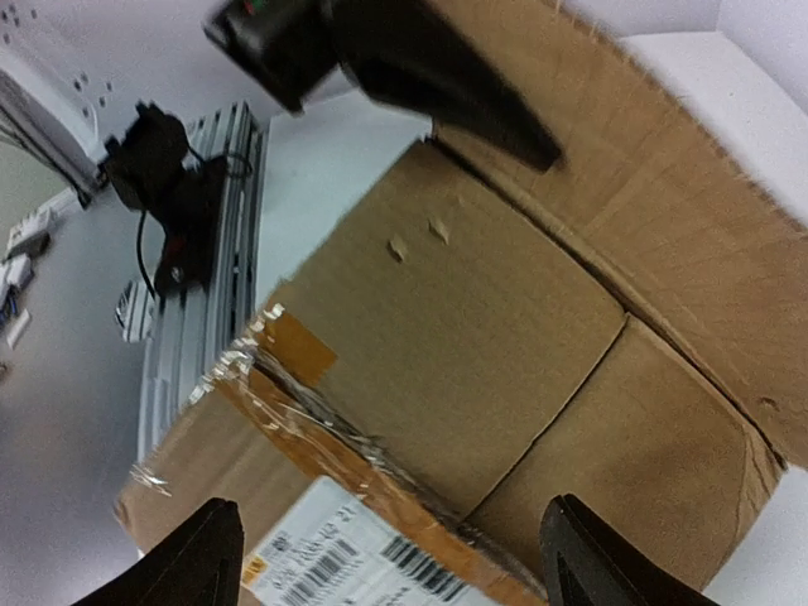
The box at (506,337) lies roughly 0.102 m from the fingertips.
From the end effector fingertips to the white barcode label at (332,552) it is 0.091 m.
